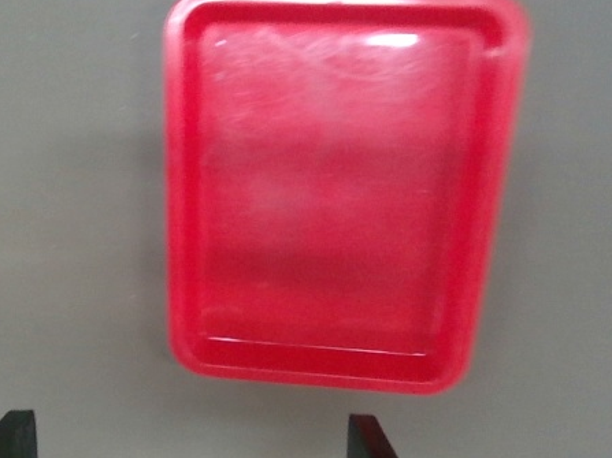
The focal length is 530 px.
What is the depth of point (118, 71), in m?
0.45
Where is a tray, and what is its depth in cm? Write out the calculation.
Position in the image: (340, 127)
Edges: (167, 188), (500, 191)
Size in the image = sqrt((500 - 167)^2 + (191 - 188)^2) = 333 px
Physical size ≈ 26.2 cm
Distance = focal length * physical size / size in the image = 530 * 26.2 / 333 = 41.7 cm
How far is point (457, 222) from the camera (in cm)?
43.8
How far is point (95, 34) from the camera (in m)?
0.44
